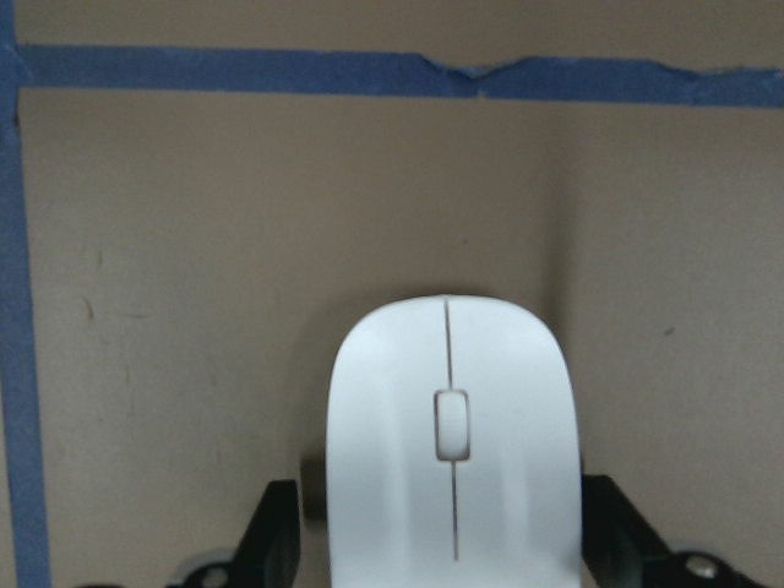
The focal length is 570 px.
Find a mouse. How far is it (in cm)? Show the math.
Pixel: (453, 453)
Opposite edges: (326, 441), (577, 441)
Apparent size = 577 - 326 = 251 px
Real size ≈ 5.7 cm
Depth = focal length * real size / apparent size = 570 * 5.7 / 251 = 12.9 cm
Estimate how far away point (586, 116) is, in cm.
13.9
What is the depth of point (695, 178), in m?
0.14
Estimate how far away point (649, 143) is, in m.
0.14
